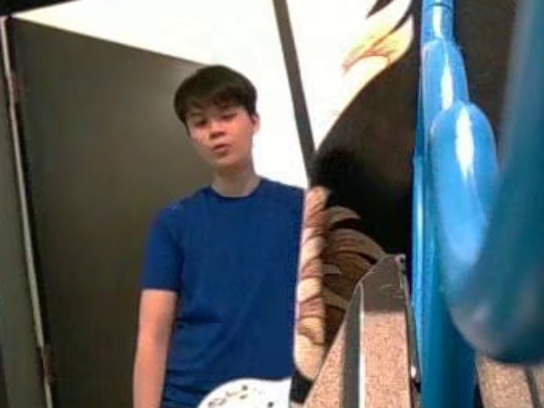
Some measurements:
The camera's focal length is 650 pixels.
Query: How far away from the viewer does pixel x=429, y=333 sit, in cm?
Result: 7.2 cm
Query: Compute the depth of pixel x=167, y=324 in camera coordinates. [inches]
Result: 47.7 in
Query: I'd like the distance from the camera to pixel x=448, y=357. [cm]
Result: 7.0 cm
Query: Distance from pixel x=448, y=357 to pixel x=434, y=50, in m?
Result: 0.050 m
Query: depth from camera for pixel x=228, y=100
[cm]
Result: 121.5 cm
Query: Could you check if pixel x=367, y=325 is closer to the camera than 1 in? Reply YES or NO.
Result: NO
